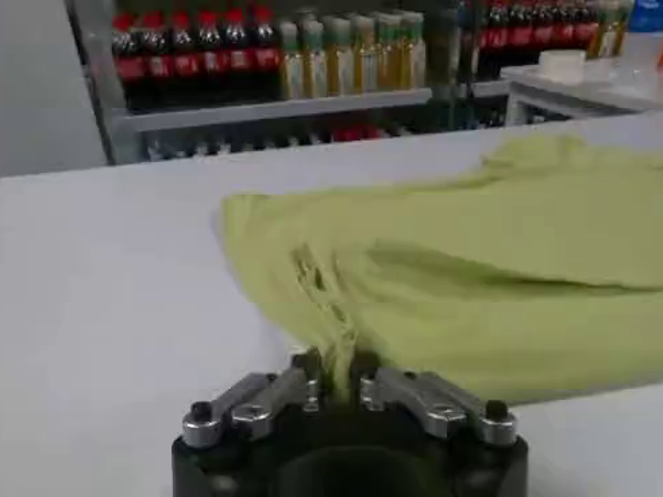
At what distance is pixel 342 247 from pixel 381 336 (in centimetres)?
11.1

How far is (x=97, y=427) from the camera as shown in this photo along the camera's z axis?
0.672ft

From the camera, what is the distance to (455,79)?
4.073 feet

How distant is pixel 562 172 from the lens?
480 millimetres

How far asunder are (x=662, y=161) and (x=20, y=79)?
192.8cm

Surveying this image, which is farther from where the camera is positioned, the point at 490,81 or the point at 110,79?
the point at 490,81

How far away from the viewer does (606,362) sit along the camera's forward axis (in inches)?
9.17

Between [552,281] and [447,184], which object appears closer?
[552,281]

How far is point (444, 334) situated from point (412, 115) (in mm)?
1348

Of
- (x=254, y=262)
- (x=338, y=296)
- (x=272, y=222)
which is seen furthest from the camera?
(x=272, y=222)

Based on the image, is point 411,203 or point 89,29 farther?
point 89,29

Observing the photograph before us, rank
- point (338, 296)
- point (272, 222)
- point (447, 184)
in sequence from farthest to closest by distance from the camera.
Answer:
1. point (447, 184)
2. point (272, 222)
3. point (338, 296)

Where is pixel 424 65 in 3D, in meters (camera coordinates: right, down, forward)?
(0.269, -0.532, 1.317)

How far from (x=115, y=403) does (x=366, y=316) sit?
0.145 m

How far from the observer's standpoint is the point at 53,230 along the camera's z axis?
0.406 meters

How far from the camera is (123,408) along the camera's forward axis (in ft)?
0.706

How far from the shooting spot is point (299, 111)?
1.278 m

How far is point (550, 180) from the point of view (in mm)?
455

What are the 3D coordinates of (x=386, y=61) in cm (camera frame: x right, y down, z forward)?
(15.7, -53.7, 129.4)

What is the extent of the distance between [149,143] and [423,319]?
4.757ft

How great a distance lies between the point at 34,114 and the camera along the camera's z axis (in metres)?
1.639

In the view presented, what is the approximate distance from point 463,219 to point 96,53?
3.529ft

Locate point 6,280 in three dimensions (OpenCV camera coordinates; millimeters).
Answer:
(-252, 25, 329)
